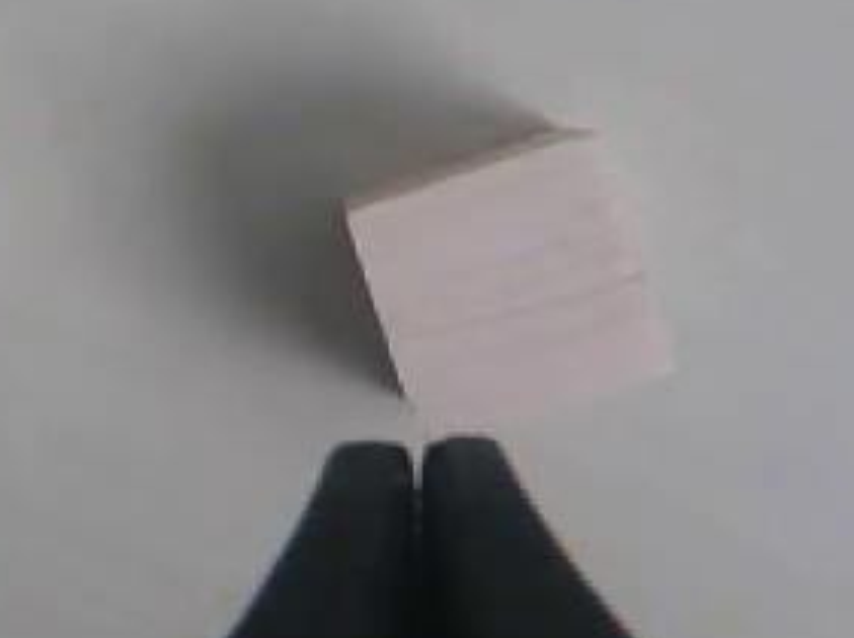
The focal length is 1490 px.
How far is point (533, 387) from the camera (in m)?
0.222
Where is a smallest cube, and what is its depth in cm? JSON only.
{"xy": [502, 271], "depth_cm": 22.2}
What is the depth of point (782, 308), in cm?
26.4
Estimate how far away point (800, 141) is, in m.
0.263
